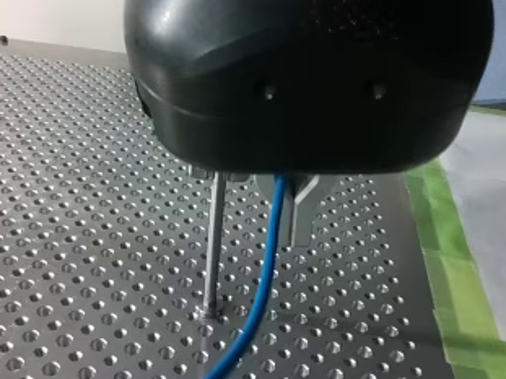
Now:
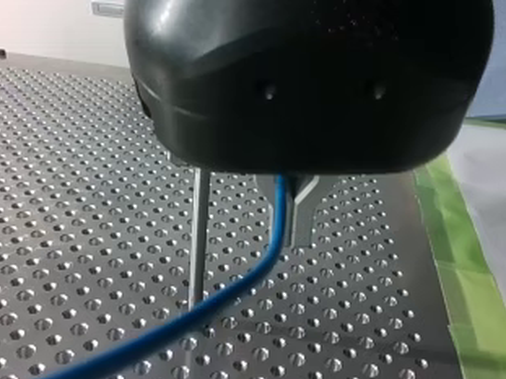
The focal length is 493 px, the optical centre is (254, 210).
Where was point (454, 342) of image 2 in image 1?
[438, 325]
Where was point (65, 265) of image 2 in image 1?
[89, 259]
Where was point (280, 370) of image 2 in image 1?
[287, 353]
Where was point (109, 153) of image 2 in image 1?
[119, 146]
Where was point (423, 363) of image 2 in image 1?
[411, 345]
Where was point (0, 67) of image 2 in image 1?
[4, 55]
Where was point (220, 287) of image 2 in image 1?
[230, 277]
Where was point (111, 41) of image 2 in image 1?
[106, 18]
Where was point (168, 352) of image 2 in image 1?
[188, 338]
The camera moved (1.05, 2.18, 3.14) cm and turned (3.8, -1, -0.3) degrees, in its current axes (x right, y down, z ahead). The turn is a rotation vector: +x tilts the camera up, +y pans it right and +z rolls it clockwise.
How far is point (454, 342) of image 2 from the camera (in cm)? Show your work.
Same point in image 1: (438, 325)
Lens distortion: small
Corrected for the turn = (438, 325) rotated by (-3.8, 1, 0.3) degrees = (451, 362)
Disparity in y = 362 - 342 = 20 px
Pixels from centre = 362 - 210 = 152 px
Depth = (focal length * move down - pixels from centre * move ahead) / disparity = (493 * 2.18 - 152 * 3.14) / 20 = (1074.74 - 477.28) / 20 = 597.46 / 20 = 29.9 cm
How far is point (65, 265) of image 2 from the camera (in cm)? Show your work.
Same point in image 1: (89, 259)
Lens distortion: small
Corrected for the turn = (89, 259) rotated by (-3.8, 1, 0.3) degrees = (97, 291)
Disparity in x = 97 - 65 = 32 px
Pixels from centre = 97 - 254 = -157 px
Depth = (focal length * move right - pixels from centre * move ahead) / disparity = (493 * 1.05 - (-157) * 3.14) / 32 = (517.65 - (-492.98)) / 32 = 1010.63 / 32 = 31.6 cm
